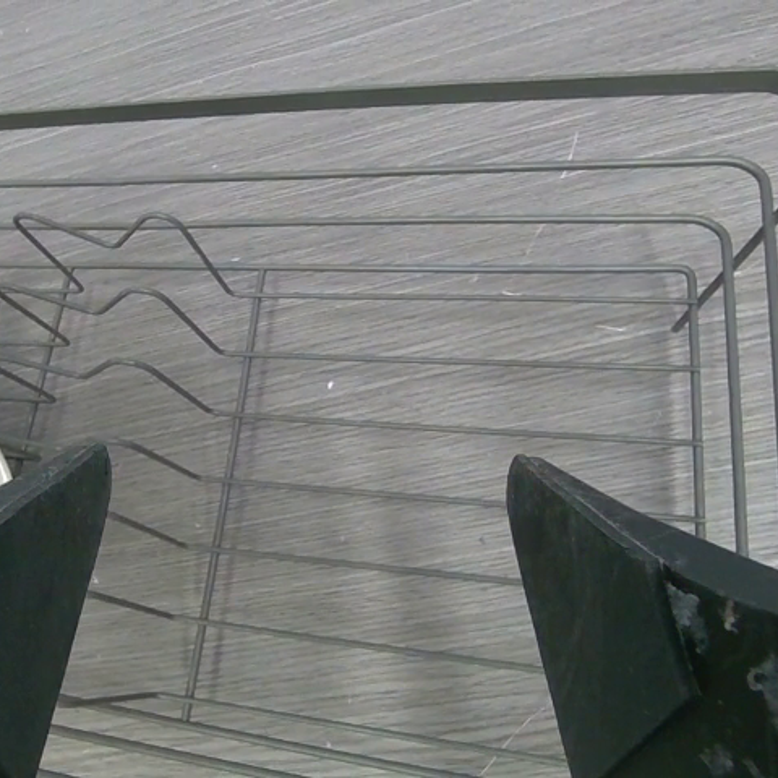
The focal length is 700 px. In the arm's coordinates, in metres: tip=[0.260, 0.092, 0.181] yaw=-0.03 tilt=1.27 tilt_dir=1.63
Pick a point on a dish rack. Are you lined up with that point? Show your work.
Dish rack: pixel (320, 336)
Where the gripper would land if lowered vertically: (415, 569)
Gap right in the picture ≈ -0.041 m
Gap up in the picture ≈ 0.115 m
Picture right, in the arm's axes = (cos(yaw), sin(yaw)) = (cos(-0.03), sin(-0.03)) = (1.000, -0.030)
Picture up, in the arm's axes = (-sin(yaw), cos(yaw)) = (0.030, 1.000)
Move = gap right · picture right + gap up · picture up = -0.041 · (1.000, -0.030) + 0.115 · (0.030, 1.000) = (-0.038, 0.116) m
Goal = tip + move = (0.260, 0.092) + (-0.038, 0.116) = (0.222, 0.208) m
Length of the move = √((-0.038)² + 0.116²) = 0.122 m
Lined up (within 0.02 m)? 0.122 ≥ 0.02, so no
